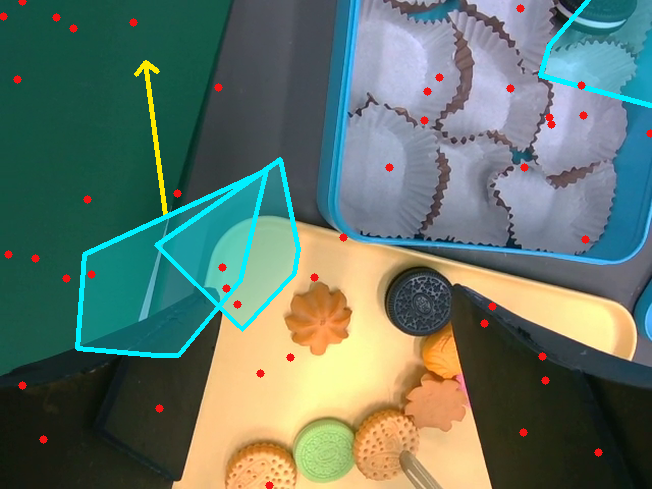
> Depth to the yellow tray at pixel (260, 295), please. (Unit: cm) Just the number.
25.4
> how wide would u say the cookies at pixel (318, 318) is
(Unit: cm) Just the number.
4.2
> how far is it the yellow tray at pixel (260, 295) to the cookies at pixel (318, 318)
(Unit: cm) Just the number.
4.0
